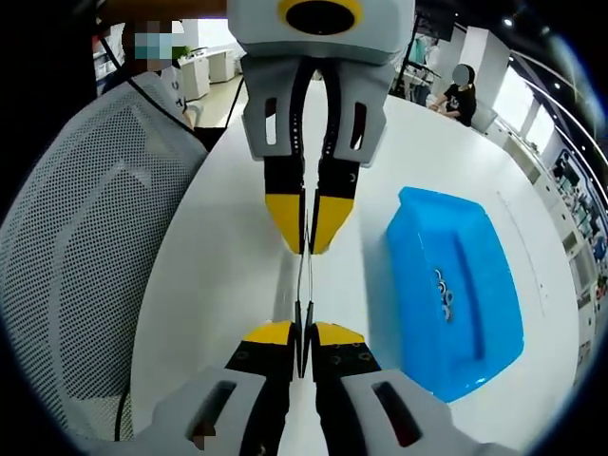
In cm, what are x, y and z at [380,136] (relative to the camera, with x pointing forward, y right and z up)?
(9.7, 4.1, 5.3)

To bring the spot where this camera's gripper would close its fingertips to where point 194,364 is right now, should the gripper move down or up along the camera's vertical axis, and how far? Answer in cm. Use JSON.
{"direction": "down", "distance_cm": 3.5}

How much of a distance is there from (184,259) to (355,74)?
0.186 meters

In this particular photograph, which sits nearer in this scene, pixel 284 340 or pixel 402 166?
pixel 284 340

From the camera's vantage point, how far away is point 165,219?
7.56 inches

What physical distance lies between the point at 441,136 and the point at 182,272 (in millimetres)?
582

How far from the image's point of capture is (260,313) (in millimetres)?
137

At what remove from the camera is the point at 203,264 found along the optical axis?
15.3 centimetres

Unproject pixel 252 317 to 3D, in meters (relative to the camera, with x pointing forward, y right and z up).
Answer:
(0.134, -0.040, -0.063)

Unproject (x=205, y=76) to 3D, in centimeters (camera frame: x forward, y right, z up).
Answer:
(219.9, -162.1, 250.4)

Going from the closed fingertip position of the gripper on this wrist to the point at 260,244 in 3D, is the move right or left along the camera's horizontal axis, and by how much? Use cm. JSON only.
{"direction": "left", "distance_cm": 4.3}

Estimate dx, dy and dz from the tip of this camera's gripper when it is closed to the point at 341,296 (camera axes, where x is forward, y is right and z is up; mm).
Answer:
(25, 24, 11)

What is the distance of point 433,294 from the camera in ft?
0.343

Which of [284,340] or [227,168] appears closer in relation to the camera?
[284,340]

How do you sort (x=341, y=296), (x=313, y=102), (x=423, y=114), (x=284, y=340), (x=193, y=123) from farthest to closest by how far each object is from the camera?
(x=193, y=123), (x=423, y=114), (x=313, y=102), (x=341, y=296), (x=284, y=340)

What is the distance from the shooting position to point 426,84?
1385mm

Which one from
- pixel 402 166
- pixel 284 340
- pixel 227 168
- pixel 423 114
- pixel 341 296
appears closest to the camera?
pixel 284 340

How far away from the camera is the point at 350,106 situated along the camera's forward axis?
9.0cm

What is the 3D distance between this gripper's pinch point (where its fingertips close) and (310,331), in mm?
17

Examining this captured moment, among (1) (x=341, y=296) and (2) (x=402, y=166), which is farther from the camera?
(2) (x=402, y=166)

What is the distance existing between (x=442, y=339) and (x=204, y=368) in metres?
0.159

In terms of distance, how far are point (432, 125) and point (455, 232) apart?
41.6 centimetres

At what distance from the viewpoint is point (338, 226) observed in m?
0.124

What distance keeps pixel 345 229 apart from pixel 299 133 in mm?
107

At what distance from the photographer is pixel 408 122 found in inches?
15.60

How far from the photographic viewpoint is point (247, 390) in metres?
0.046

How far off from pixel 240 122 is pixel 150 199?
21.4 centimetres
